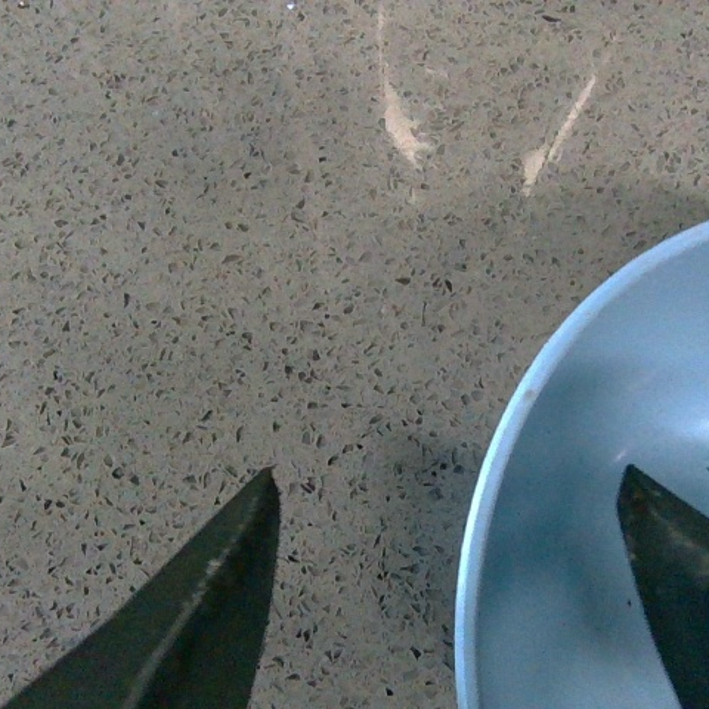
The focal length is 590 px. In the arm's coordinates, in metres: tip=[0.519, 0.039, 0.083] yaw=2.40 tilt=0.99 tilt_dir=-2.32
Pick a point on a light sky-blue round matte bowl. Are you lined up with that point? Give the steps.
Light sky-blue round matte bowl: at (703, 370)
Where the gripper would land if it went straight down: (420, 524)
Gap right in the image ≈ 0.061 m
Gap up in the image ≈ 0.030 m
Image right, in the arm's axes = (cos(yaw), sin(yaw)) = (cos(2.40), sin(2.40)) = (-0.737, 0.675)
Image up, in the arm's axes = (-sin(yaw), cos(yaw)) = (-0.675, -0.737)
Move = gap right × image right + gap up × image up = 0.061 × (-0.737, 0.675) + 0.030 × (-0.675, -0.737) = (-0.065, 0.019) m
Target = tip + move = (0.519, 0.039) + (-0.065, 0.019) = (0.454, 0.058) m
Length of the move = √((-0.065)² + 0.019²) = 0.068 m
Lined up (within 0.02 m)? 0.068 ≥ 0.02, so no
